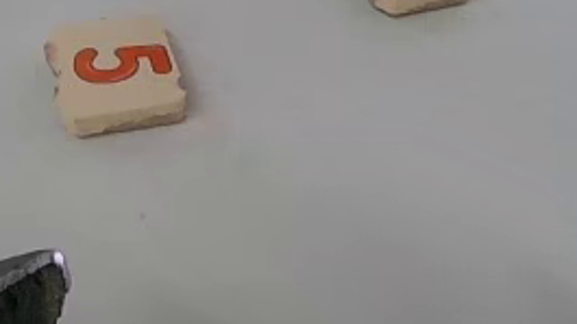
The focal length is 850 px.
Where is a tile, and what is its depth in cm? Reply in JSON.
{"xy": [116, 66], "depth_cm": 18.8}
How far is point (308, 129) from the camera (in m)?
0.184
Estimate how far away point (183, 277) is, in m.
0.153
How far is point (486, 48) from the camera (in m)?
0.207
